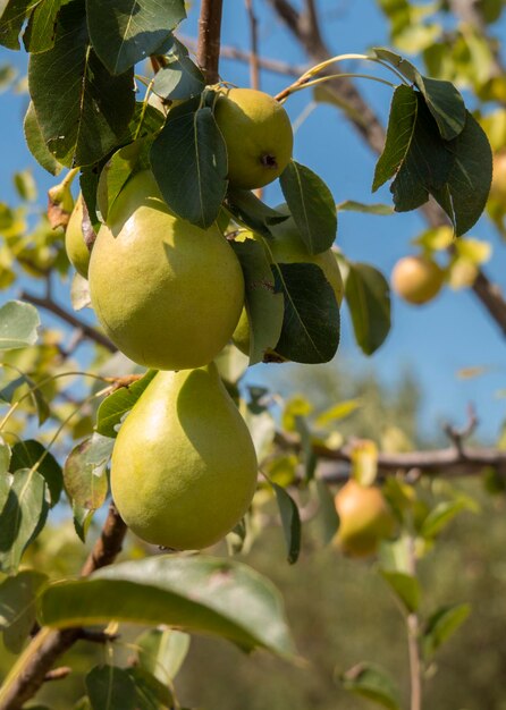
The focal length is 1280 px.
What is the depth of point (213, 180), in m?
0.556
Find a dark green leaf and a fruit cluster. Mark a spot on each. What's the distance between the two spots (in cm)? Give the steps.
Dark green leaf: at (177, 600), depth ≈ 41.8 cm
Fruit cluster: at (185, 335), depth ≈ 55.2 cm
Difference across the image ≈ 8.9 cm
Depth difference = 55.2 - 41.8 = 13.4 cm
Distance = √(difference across the image² + depth difference²) = √(8.9² + 13.4²) = 16.1 cm
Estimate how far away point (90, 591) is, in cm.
43.9
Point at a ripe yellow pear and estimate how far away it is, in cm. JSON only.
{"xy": [162, 282], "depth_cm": 54.9}
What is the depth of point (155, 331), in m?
0.550
